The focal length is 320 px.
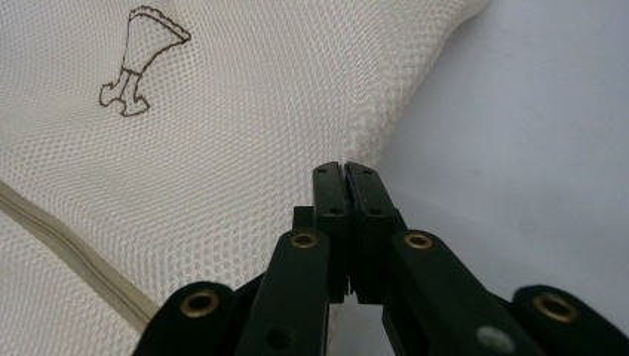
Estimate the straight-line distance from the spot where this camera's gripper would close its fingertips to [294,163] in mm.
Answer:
56

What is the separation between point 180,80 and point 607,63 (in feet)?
0.779

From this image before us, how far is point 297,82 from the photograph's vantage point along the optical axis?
0.574 ft

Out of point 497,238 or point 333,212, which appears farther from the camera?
point 497,238

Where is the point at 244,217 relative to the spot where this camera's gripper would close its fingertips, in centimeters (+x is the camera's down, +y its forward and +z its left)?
(1.3, 4.4, 4.3)

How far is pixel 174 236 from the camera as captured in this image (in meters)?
0.161

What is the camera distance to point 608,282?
0.399 feet

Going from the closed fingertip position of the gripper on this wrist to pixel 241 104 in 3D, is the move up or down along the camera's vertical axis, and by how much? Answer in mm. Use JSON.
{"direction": "up", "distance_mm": 48}

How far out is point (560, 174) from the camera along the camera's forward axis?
0.144 metres

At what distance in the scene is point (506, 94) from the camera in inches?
6.64

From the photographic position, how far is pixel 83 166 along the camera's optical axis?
7.71 inches

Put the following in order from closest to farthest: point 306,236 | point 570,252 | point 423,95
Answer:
point 306,236
point 570,252
point 423,95

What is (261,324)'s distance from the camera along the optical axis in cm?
5.2

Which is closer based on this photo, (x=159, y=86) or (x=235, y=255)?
(x=235, y=255)

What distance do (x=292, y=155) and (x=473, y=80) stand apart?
0.354 ft

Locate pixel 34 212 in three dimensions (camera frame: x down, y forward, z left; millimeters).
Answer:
(21, 188, 164)

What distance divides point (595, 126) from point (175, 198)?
21.1 cm

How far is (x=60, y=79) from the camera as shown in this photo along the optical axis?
0.234 meters

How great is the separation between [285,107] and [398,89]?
2.78 inches

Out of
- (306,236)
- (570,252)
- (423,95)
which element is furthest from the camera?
(423,95)

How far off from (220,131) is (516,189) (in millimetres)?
154

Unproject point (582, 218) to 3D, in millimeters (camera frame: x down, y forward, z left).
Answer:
(17, 134, -112)

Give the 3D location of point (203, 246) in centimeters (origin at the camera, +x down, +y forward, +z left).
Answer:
(3.3, 15.1, 5.2)

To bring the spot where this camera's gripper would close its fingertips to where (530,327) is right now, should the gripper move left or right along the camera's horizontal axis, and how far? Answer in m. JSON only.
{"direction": "right", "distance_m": 0.029}

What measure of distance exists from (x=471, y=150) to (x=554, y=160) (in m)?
0.035

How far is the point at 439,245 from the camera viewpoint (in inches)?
2.76

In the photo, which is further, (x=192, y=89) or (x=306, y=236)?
(x=192, y=89)
